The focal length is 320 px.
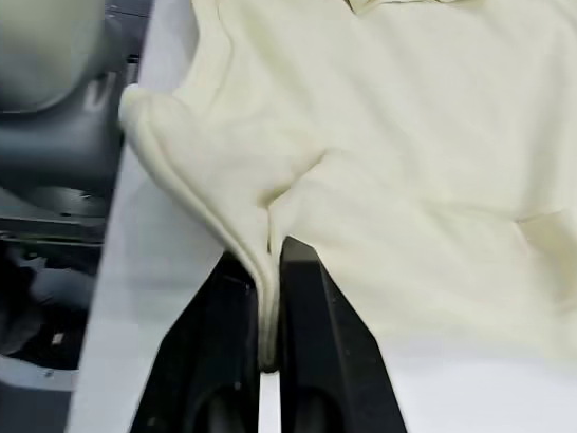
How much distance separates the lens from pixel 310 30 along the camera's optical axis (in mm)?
184

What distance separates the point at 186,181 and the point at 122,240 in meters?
0.083

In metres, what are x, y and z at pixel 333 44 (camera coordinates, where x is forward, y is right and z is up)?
(0.184, 0.025, 0.096)

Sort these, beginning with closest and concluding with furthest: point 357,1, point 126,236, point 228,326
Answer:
point 228,326, point 126,236, point 357,1

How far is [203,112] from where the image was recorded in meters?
0.140

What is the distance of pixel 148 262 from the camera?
137 mm

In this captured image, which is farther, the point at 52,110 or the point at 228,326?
the point at 52,110

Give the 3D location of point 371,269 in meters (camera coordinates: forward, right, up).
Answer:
(0.124, 0.032, -0.021)

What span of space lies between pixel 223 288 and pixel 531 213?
173mm

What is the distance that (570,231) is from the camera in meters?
0.165

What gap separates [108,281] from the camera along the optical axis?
13.7 cm

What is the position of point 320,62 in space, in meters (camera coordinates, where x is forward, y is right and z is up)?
(0.176, 0.017, 0.083)

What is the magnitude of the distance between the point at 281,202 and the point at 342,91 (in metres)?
0.092

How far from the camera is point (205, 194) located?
7.7cm

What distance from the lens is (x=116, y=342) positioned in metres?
0.131

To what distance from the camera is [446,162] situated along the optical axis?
0.169 meters

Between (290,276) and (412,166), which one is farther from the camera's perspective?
(412,166)

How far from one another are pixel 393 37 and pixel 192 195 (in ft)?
0.592

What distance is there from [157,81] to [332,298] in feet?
0.472

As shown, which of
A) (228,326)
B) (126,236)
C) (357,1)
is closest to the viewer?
(228,326)

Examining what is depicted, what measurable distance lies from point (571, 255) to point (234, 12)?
0.692 feet

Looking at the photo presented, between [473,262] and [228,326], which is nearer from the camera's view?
[228,326]

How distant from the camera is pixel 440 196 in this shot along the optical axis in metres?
0.159
